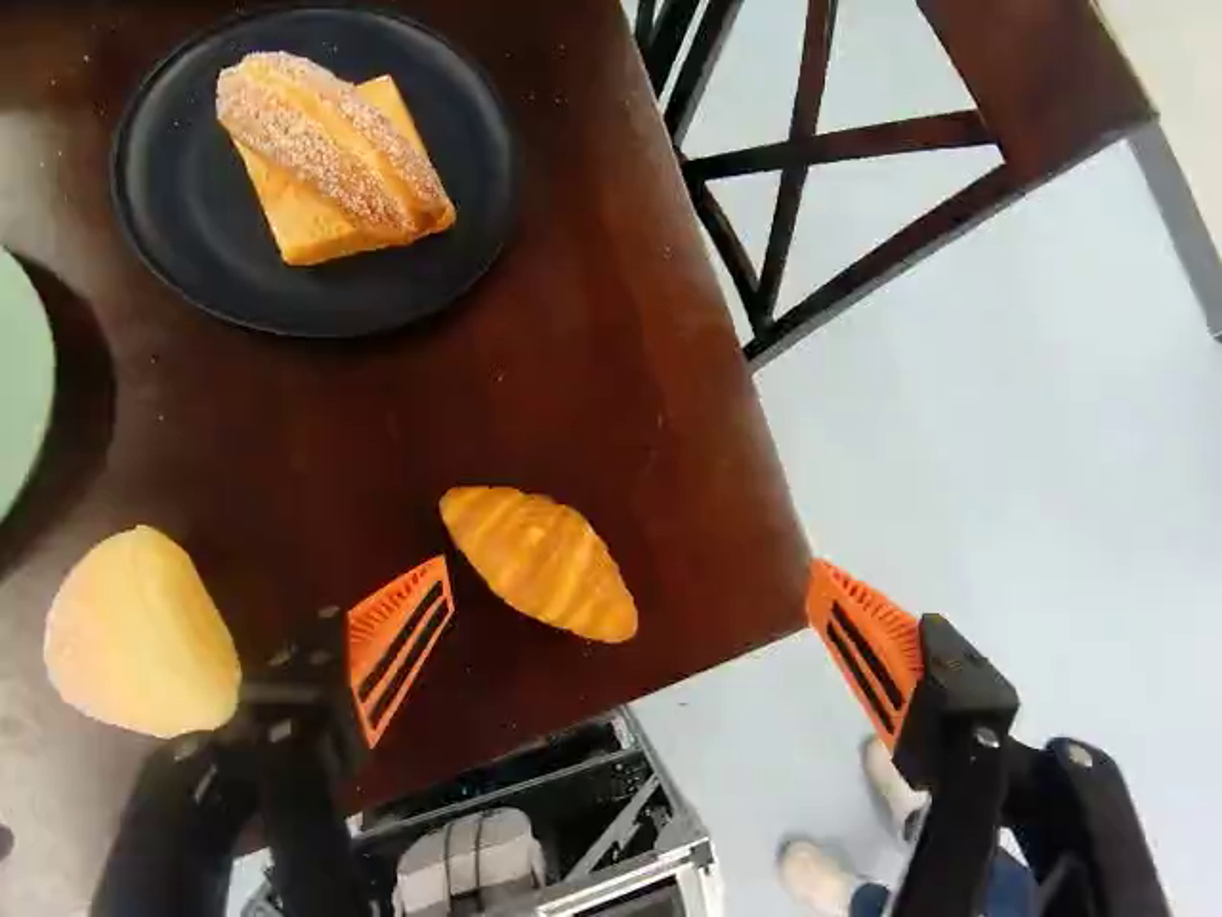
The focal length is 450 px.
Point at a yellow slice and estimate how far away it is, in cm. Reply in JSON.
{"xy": [316, 232], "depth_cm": 28.2}
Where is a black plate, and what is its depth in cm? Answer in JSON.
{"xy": [191, 247], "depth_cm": 27.6}
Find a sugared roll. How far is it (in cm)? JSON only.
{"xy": [327, 132], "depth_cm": 23.5}
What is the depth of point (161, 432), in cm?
26.8
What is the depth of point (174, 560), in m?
0.23
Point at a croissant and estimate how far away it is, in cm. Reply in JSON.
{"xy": [537, 562], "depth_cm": 25.7}
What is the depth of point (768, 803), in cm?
110.4
